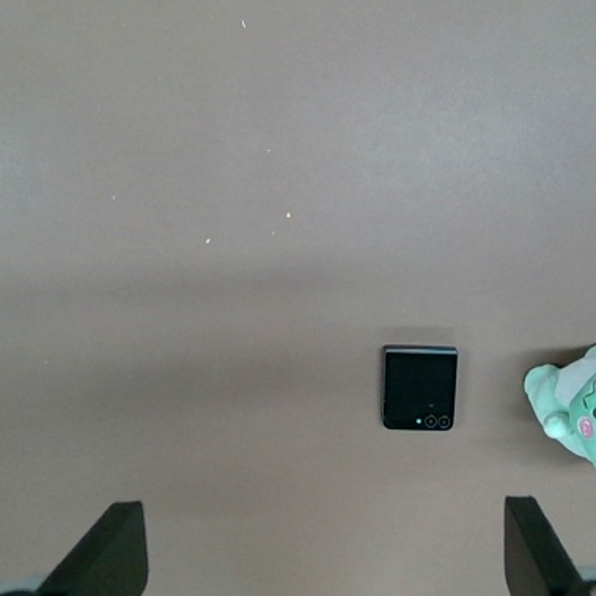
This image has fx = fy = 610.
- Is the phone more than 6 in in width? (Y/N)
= N
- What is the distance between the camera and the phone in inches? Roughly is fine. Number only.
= 23
